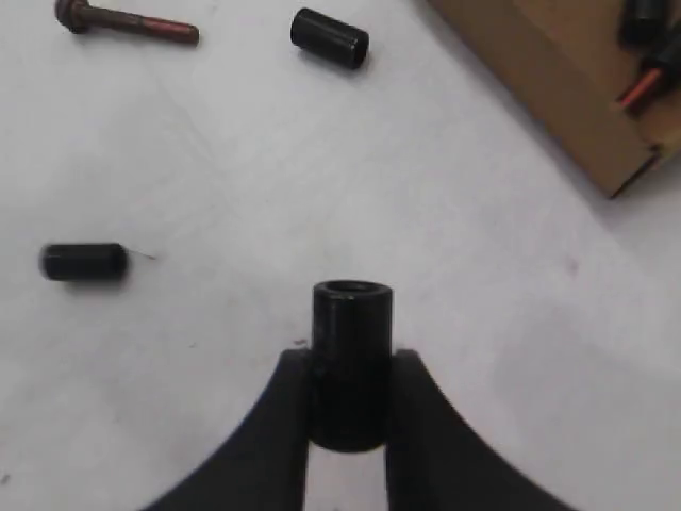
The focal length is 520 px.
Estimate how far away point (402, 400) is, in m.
0.09
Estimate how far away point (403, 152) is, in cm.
27.6
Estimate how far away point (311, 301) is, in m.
0.27
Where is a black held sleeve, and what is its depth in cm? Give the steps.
Pixel: (351, 320)
Edge pixels: (348, 452), (353, 280)
Span in pixels = sqrt((353 - 348)^2 + (452 - 280)^2) = 172 px
True span: about 3.6 cm
Depth = focal length * true span / span in pixels = 520 * 3.6 / 172 = 10.9 cm
